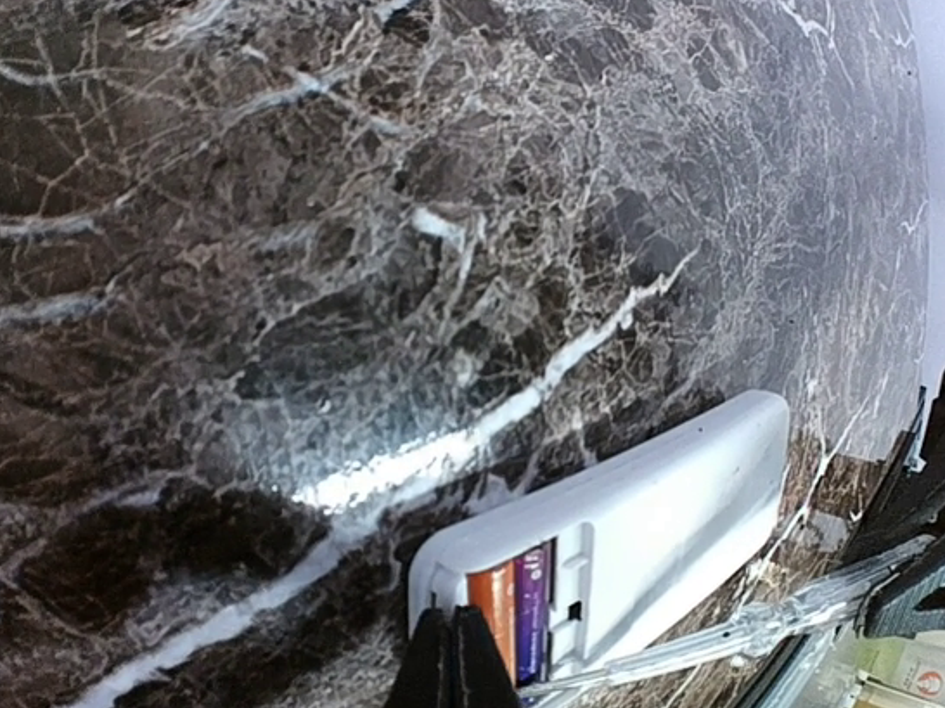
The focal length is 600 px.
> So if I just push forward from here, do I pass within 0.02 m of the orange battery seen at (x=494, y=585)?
yes
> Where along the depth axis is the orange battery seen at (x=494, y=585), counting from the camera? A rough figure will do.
0.10 m
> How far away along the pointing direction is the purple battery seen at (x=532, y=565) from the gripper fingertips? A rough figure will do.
0.01 m
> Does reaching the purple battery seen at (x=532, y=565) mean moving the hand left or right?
right
